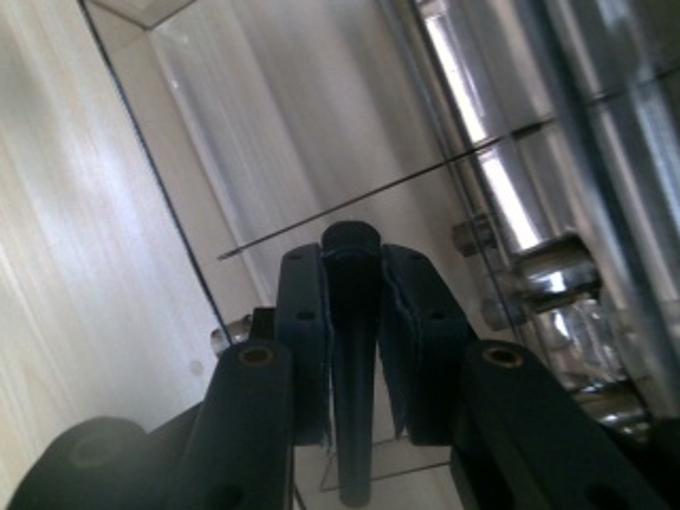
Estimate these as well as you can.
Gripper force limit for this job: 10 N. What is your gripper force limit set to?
10 N
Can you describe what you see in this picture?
I see my dark gripper jaws closed around a slim black stick, with a pale wood-grain surface on the left, a clear panel in the middle and shiny metal bars or tubes on the right.
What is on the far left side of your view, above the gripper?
A pale wood-grain surface
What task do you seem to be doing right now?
Holding or moving an object with the gripper
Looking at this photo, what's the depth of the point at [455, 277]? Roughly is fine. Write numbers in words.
Sixteen centimetres.
